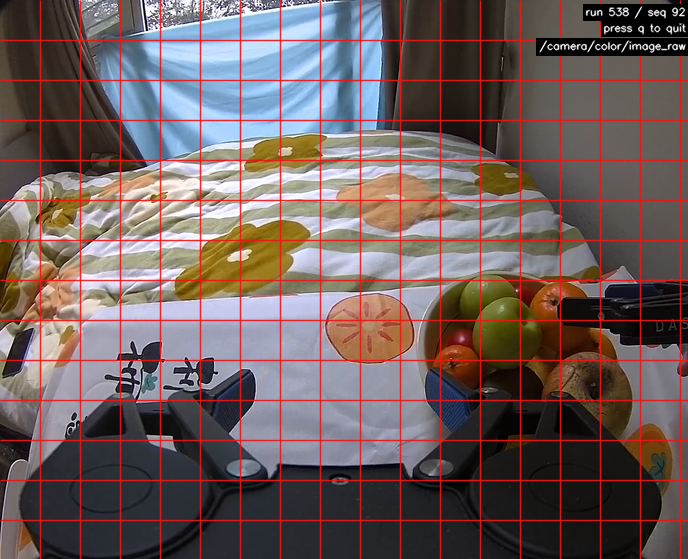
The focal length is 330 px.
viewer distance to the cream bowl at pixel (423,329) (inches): 10.0
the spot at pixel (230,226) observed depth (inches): 30.3
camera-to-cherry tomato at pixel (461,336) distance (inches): 10.1
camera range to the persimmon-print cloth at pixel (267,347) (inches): 11.4
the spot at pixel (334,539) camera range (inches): 1.6
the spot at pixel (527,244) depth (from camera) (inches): 26.4
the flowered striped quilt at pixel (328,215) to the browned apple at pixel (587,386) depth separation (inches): 23.6
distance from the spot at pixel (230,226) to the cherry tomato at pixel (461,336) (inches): 26.0
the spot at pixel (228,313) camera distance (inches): 12.7
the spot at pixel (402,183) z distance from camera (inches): 34.5
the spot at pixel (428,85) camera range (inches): 45.9
